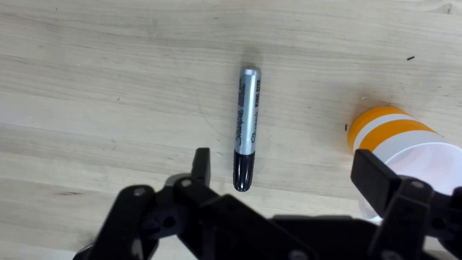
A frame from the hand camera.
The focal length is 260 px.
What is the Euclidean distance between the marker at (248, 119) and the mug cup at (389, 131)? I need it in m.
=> Looks like 0.125 m.
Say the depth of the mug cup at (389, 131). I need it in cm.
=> It's 22.6 cm away.
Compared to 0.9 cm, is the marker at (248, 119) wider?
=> yes
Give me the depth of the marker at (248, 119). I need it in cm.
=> Approximately 26.5 cm.
